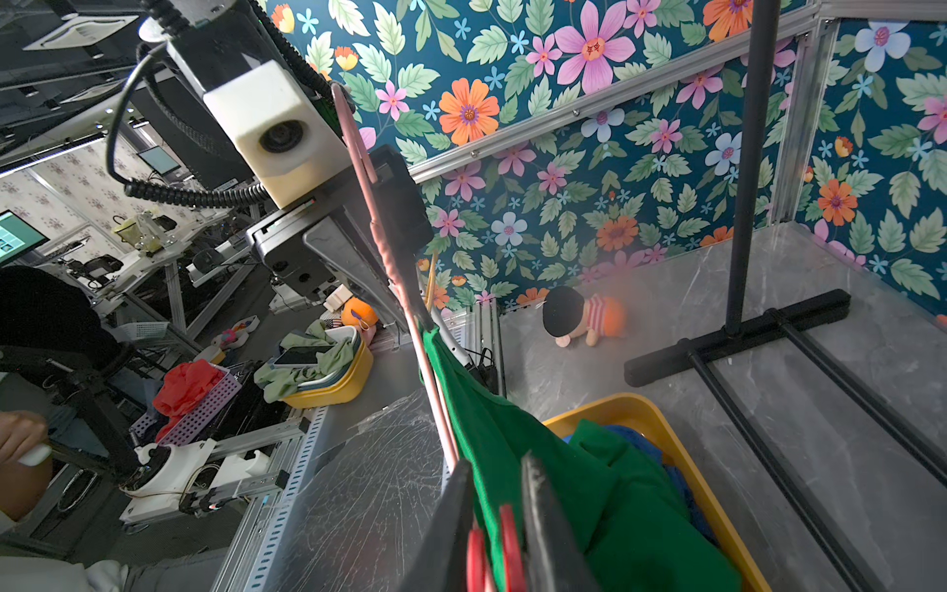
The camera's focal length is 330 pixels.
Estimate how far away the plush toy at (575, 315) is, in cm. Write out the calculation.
Physical span ≈ 16.8 cm
Endpoints: (543, 317), (625, 314)
Apparent span = √((625 - 543)² + (317 - 314)²) = 82 px
Distance from the camera = focal length · physical span / apparent span = 330 · 16.8 / 82 = 67.6 cm
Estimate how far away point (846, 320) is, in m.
0.582
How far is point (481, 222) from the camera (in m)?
0.812
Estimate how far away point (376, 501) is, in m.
0.635
